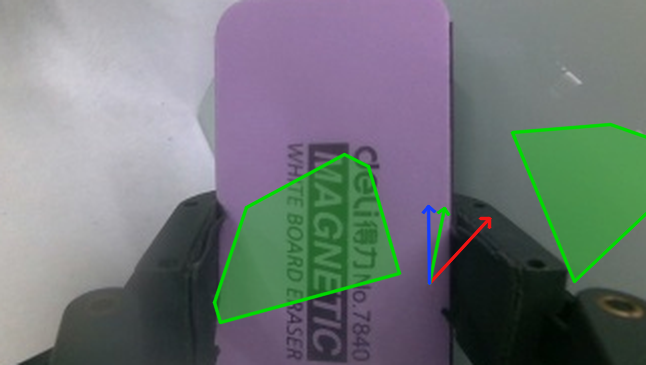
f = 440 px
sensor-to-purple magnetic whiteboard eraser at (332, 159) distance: 8.1 cm.
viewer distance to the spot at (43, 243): 14.5 cm.
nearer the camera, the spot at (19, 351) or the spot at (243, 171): The spot at (243, 171).
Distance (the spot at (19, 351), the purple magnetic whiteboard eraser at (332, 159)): 11.6 cm.
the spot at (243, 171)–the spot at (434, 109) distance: 3.7 cm.
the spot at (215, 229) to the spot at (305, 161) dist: 2.1 cm.
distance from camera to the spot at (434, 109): 8.0 cm.
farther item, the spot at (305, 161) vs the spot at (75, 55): The spot at (75, 55).
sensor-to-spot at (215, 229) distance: 8.0 cm.
